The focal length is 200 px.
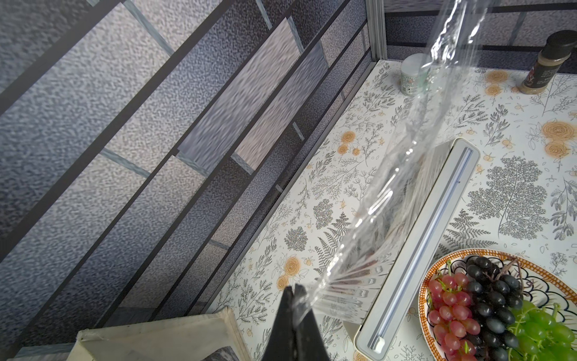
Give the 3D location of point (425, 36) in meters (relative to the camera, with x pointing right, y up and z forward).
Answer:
(0.388, 0.387, 0.586)

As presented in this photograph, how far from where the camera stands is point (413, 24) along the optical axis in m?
0.58

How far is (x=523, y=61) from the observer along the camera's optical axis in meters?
0.47

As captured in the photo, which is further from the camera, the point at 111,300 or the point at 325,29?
the point at 325,29

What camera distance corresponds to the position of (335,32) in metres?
0.55

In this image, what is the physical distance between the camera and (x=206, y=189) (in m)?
0.43

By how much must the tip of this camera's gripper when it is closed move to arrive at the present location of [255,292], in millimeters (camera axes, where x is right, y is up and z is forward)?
(-86, -204, 392)

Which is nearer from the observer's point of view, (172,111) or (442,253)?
(172,111)

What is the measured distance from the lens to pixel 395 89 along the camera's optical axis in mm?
586

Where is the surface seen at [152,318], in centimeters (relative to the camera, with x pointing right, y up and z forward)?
(-30.6, -28.6, 44.5)

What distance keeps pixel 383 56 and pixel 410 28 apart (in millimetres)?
101

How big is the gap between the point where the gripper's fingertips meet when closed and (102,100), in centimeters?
33.9

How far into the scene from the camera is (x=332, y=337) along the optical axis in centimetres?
38.5

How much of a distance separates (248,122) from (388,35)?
550mm

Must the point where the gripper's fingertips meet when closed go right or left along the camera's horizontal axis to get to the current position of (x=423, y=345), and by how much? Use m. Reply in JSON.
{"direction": "right", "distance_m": 0.216}

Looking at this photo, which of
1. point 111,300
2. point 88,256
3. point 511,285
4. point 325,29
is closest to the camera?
point 511,285

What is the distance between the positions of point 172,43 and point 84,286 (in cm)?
38.9

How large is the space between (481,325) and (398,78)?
1.873 feet

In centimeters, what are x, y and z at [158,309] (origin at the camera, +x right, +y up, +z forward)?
(-29.4, -26.9, 44.8)

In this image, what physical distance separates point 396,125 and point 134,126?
561 millimetres

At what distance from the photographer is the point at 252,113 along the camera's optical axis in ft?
1.47

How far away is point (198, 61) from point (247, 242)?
0.43 metres

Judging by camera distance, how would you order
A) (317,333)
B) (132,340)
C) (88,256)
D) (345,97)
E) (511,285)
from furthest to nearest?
(345,97) > (88,256) > (511,285) > (132,340) > (317,333)

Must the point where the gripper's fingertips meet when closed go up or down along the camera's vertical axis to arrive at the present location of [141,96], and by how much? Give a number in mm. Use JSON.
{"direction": "up", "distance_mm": 164}

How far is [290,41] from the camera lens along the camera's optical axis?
1.484ft

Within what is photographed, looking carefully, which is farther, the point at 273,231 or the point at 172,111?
the point at 273,231

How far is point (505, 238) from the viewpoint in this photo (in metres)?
0.35
